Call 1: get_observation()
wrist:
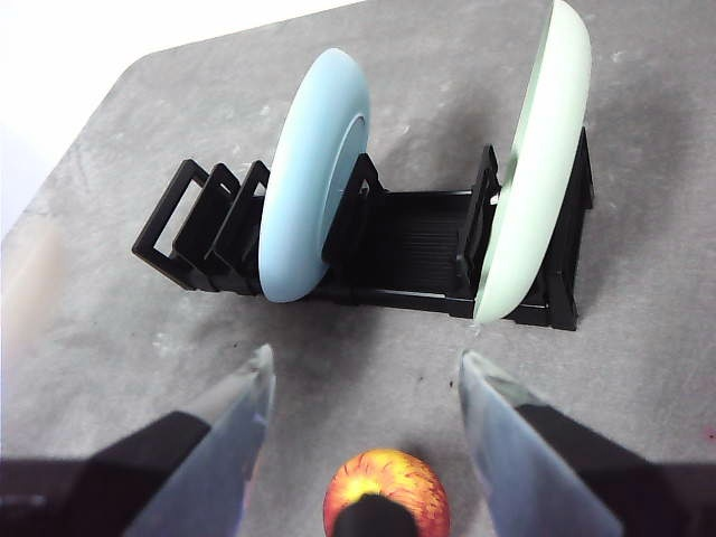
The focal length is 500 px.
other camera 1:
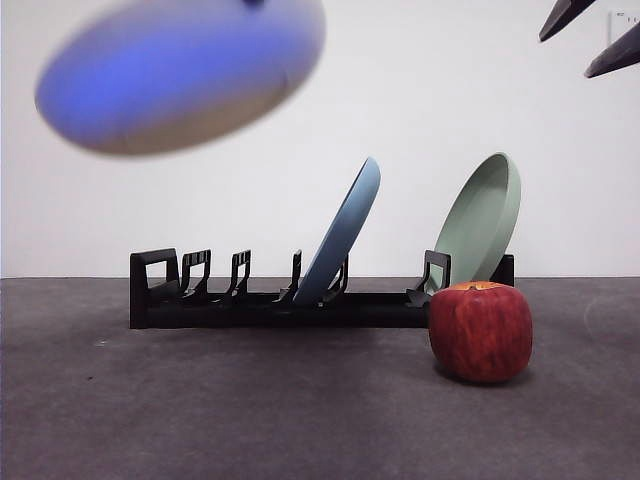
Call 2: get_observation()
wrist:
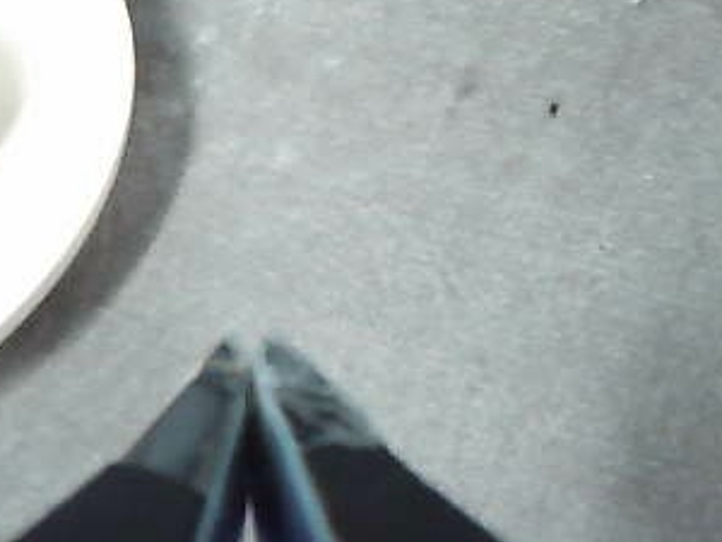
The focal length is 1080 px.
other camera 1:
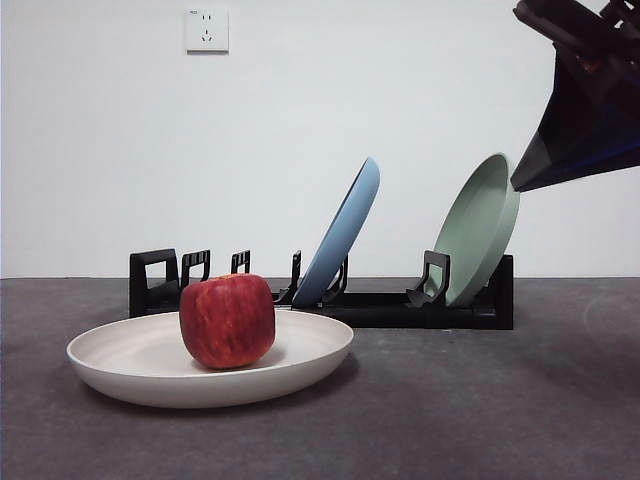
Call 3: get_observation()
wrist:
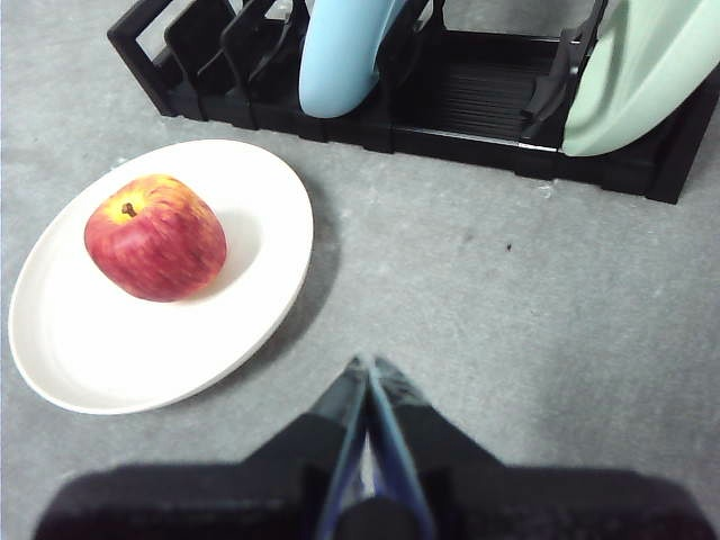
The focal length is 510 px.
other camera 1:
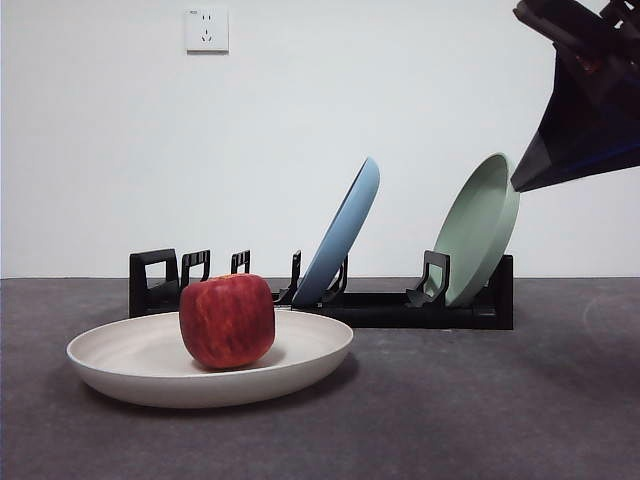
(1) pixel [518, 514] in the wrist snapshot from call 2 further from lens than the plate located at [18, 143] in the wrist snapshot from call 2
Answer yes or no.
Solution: no
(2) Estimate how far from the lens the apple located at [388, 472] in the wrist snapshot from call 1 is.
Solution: about 0.292m
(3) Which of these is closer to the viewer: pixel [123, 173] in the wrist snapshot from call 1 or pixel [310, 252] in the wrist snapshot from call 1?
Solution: pixel [310, 252] in the wrist snapshot from call 1
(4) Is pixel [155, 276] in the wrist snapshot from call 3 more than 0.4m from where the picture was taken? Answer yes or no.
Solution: no
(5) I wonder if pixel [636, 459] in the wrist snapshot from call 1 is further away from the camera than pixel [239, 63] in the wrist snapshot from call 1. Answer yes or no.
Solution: no
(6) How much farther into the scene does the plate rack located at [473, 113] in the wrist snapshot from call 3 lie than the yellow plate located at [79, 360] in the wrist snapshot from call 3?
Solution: about 0.053m
